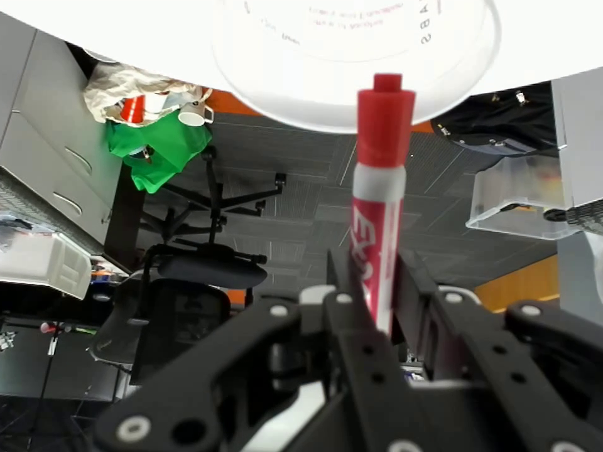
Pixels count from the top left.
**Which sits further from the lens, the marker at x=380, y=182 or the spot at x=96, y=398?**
The spot at x=96, y=398 is farther.

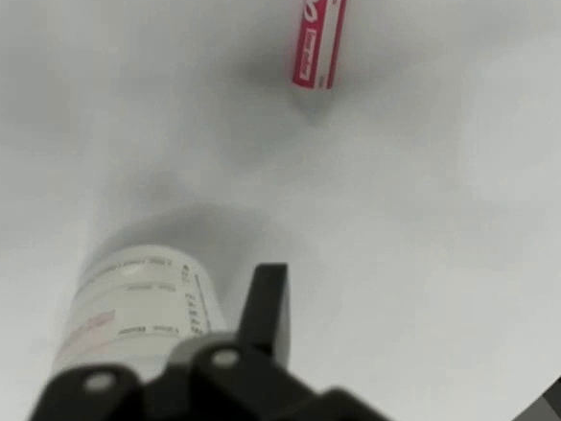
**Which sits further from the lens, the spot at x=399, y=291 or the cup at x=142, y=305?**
The spot at x=399, y=291 is farther.

